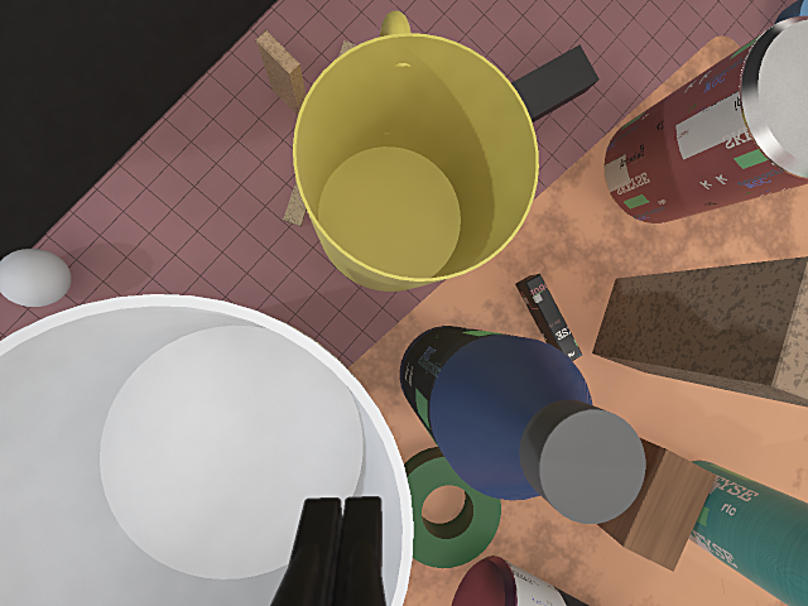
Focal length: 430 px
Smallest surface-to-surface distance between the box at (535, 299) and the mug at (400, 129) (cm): 4.6
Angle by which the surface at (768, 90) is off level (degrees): 0
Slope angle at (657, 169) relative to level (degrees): 90
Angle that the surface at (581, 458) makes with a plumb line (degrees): 90
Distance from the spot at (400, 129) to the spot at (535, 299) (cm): 13.1
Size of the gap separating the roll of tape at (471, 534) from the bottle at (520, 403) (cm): 1.6
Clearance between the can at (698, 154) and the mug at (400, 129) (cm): 10.1
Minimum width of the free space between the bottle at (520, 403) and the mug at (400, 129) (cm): 2.8
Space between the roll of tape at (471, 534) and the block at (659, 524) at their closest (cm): 6.8
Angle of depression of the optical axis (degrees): 82
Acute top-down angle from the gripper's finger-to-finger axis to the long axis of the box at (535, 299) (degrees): 62
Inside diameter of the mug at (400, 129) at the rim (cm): 9.2
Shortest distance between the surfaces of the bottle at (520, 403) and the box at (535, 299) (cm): 3.7
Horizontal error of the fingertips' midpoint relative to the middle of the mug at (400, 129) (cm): 10.2
